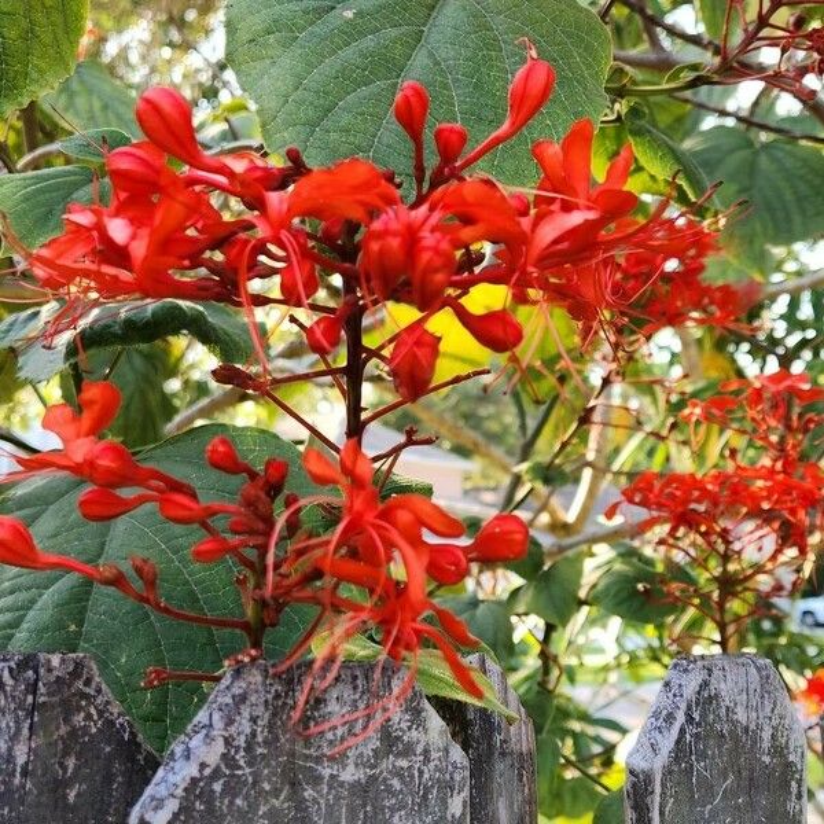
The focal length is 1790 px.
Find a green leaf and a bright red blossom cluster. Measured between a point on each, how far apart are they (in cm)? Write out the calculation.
Green leaf: pixel (430, 676), depth: about 63.2 cm
Bright red blossom cluster: pixel (381, 235), depth: about 57.8 cm
Difference across the image: about 15.1 cm
Depth difference = 63.2 - 57.8 = 5.4 cm
Total distance = sqrt(difference across the image^2 + depth difference^2) = sqrt(15.1^2 + 5.4^2) = 16.0 cm
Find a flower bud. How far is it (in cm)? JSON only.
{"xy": [173, 128], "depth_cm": 62.8}
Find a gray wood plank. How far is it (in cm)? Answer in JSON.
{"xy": [496, 753], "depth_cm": 70.3}
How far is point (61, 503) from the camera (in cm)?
85.6
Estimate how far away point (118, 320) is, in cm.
94.3
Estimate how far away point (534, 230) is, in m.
0.617
